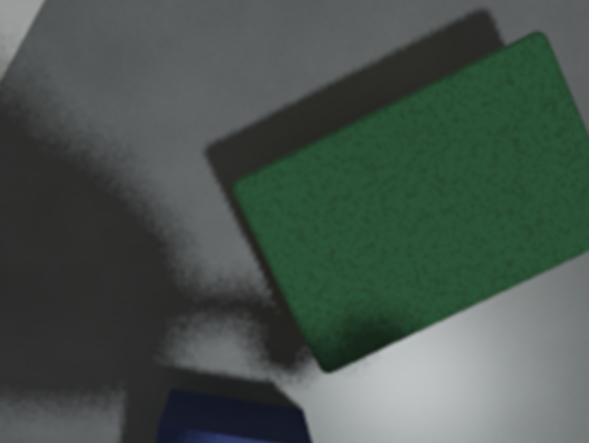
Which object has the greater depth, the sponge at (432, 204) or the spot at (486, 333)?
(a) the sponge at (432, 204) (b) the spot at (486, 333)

(b)

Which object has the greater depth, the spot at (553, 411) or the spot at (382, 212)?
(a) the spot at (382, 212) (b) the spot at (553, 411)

(b)

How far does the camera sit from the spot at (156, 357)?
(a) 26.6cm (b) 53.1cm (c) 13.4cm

(a)

